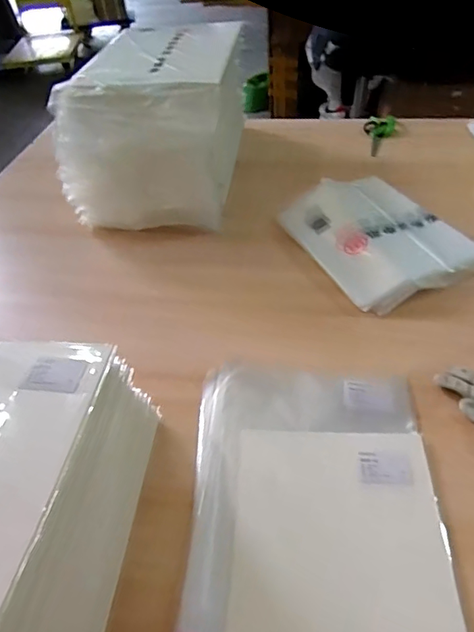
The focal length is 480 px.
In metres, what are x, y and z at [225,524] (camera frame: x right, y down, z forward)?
(-0.012, 0.218, 0.504)

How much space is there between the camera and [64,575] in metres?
0.394

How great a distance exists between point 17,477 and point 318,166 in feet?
2.849

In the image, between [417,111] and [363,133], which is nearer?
[363,133]

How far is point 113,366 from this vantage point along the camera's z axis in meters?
0.501

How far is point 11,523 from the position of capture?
371mm

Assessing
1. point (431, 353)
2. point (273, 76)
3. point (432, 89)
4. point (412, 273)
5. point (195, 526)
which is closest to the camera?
point (195, 526)

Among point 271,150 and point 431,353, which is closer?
point 431,353

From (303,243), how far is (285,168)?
0.918 feet

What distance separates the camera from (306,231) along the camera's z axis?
850mm

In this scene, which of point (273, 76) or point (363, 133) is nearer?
point (363, 133)

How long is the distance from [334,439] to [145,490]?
0.225m

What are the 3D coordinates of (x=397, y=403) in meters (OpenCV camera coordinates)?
(0.199, 0.108, 0.597)

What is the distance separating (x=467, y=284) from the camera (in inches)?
28.12

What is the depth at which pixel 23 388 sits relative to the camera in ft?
1.488

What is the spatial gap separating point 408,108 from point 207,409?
204.4 centimetres

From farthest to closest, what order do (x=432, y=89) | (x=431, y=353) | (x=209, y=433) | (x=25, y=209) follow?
(x=432, y=89) → (x=25, y=209) → (x=431, y=353) → (x=209, y=433)

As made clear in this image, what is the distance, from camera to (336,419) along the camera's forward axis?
0.587 m

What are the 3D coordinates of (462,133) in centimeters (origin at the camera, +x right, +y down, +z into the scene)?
(51.8, -41.8, 110.7)

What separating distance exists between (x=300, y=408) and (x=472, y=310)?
0.301m

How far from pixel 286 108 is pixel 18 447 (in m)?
2.460

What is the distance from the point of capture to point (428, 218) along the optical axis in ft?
2.700

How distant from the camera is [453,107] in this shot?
2.095m
